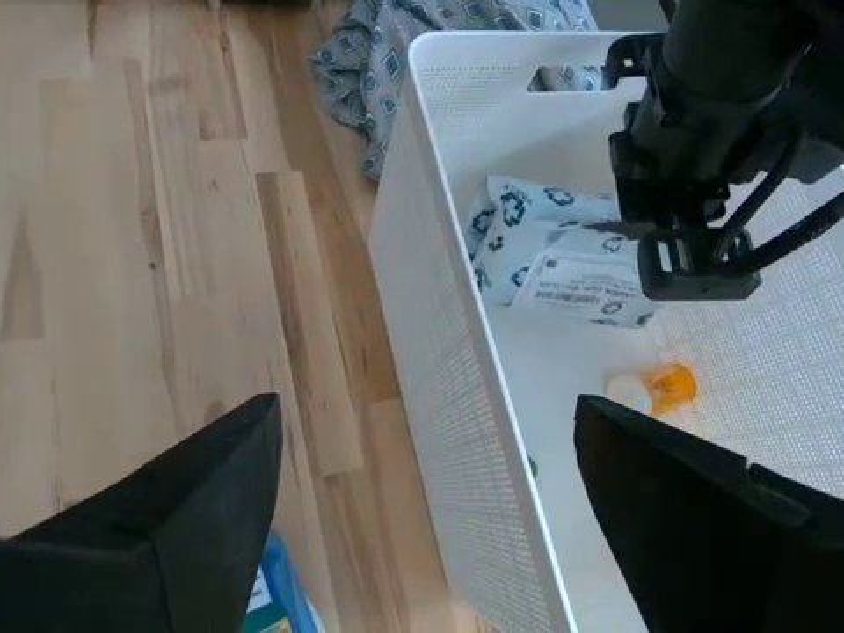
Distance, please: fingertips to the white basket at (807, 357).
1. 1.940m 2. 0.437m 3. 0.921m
2
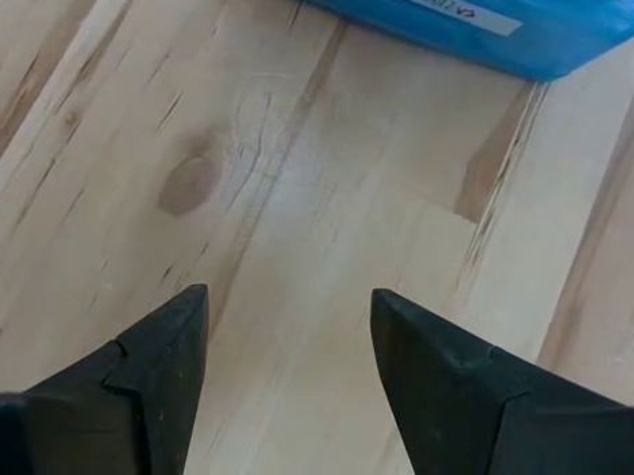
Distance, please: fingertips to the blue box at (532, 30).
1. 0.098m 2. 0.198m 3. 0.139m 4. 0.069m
3
